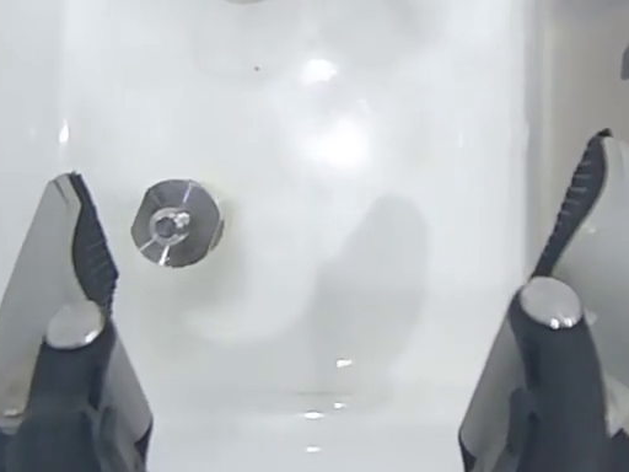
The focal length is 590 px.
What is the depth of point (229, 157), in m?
0.213
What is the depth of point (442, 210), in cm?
22.0
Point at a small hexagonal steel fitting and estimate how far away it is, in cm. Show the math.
Location: (177, 229)
Endpoints: (158, 264), (199, 183)
Span in pixels = √((199 − 158)² + (264 − 183)²) = 91 px
Physical span ≈ 2.5 cm
Distance from the camera = focal length × physical span / span in pixels = 590 × 2.5 / 91 = 16.2 cm
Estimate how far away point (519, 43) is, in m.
0.224
